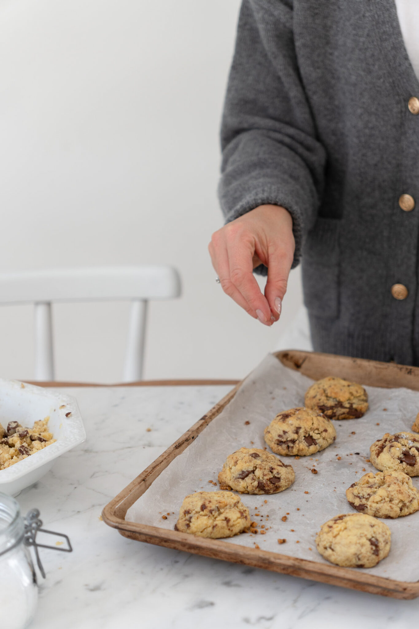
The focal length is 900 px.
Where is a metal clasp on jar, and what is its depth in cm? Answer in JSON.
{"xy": [32, 536], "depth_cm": 83.5}
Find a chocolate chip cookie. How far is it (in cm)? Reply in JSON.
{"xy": [354, 540], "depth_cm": 87.8}
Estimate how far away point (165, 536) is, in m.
0.882
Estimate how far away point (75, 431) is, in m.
0.993
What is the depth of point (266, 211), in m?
1.214
